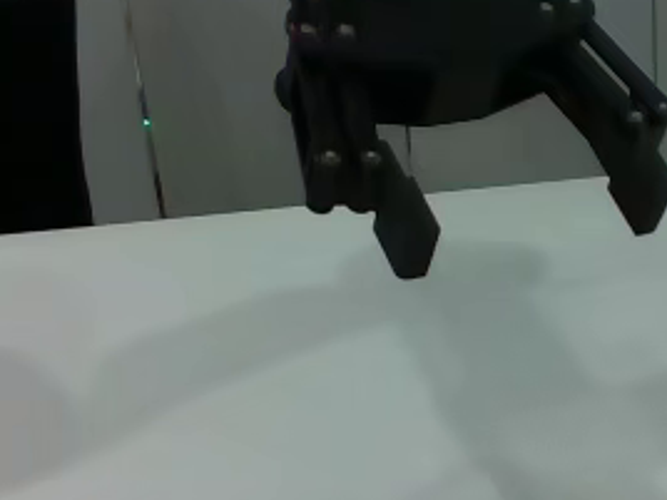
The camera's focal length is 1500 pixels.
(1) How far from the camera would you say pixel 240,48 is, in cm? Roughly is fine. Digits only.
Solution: 168
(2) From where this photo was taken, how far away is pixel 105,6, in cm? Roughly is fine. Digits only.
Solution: 166
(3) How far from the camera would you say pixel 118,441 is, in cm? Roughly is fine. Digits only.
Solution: 60
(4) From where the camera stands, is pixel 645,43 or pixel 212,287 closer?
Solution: pixel 212,287
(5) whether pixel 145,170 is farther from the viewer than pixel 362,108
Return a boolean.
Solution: True
